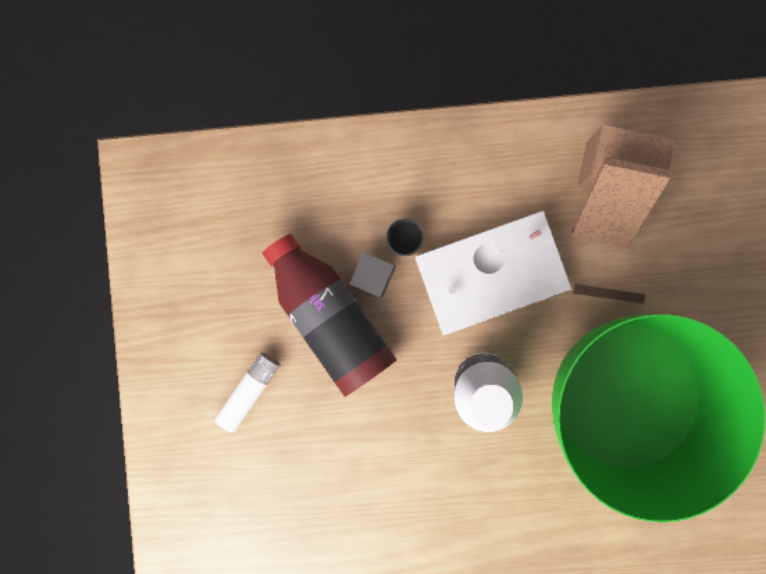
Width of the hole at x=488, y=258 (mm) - 26 mm
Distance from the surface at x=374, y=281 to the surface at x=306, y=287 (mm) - 58 mm
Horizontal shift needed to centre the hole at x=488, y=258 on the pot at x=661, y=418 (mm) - 169 mm
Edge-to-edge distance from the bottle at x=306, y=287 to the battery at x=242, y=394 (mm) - 35 mm
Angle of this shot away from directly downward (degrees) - 5°
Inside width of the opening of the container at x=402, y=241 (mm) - 29 mm
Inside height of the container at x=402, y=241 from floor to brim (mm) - 24 mm
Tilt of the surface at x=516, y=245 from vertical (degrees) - 90°
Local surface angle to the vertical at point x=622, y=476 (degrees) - 10°
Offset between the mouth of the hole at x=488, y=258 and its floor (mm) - 9 mm
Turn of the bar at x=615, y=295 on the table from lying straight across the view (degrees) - 8°
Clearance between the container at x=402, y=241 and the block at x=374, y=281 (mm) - 10 mm
